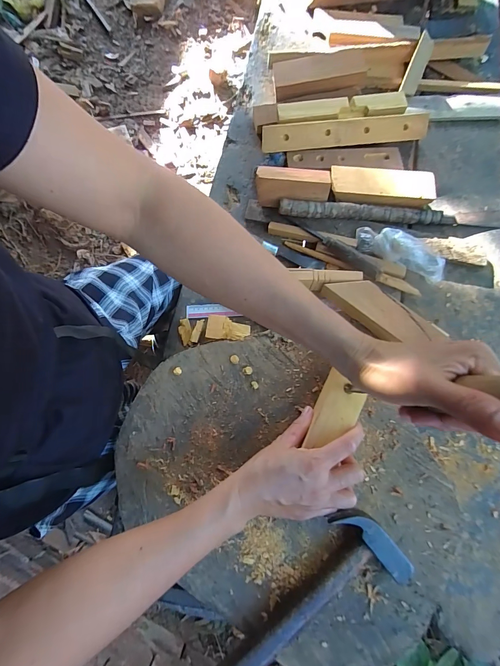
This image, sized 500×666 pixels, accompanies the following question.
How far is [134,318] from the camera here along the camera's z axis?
514 millimetres

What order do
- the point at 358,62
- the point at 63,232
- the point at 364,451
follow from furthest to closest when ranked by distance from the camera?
the point at 63,232
the point at 358,62
the point at 364,451

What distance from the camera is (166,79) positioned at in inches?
64.63

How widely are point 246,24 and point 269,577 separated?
227.0cm

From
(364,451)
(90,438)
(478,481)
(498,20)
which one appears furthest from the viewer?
(498,20)

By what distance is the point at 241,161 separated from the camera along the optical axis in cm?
76.7

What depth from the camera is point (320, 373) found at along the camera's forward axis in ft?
1.377

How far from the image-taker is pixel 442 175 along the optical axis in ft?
2.376

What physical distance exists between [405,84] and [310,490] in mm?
923

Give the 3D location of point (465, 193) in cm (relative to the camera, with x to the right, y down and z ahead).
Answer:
(48.2, -31.4, 71.5)

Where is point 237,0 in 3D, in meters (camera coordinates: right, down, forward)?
(-0.067, -1.726, 1.655)

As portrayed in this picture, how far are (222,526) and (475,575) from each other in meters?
0.505

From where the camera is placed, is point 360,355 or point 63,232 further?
point 63,232

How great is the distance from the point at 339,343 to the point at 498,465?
1.793 feet

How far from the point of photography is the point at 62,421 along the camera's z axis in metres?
0.313

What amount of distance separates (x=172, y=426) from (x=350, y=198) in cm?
58.1

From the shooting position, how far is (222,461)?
1.298 ft

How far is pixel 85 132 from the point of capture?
204 mm

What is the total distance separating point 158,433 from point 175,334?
271 millimetres

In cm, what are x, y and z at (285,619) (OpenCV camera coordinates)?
(3.7, 30.3, 33.7)

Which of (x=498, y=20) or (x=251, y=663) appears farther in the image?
(x=498, y=20)

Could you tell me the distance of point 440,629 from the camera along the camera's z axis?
51.0cm

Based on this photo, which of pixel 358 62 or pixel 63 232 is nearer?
pixel 358 62
